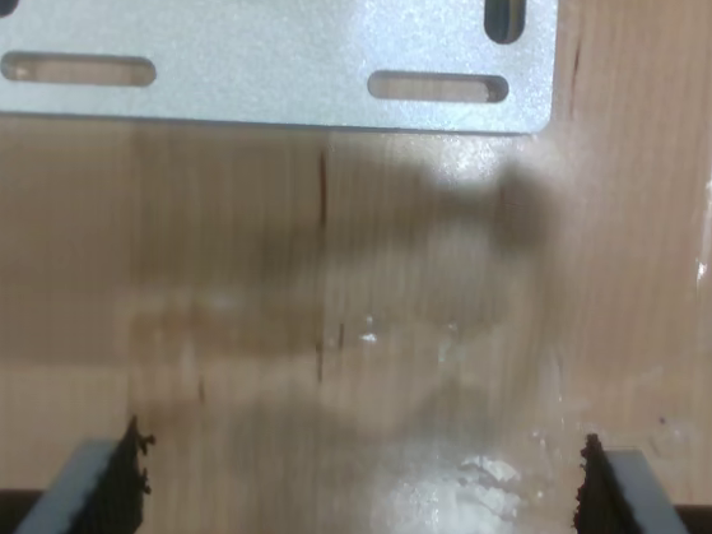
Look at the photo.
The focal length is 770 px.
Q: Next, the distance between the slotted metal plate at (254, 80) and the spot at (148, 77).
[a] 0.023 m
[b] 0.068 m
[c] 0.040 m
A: a
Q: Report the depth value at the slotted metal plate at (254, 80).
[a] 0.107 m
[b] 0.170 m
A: b
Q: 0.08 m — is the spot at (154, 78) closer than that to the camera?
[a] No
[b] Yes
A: a
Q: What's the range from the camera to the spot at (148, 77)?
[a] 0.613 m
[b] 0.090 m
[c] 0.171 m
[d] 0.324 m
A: c
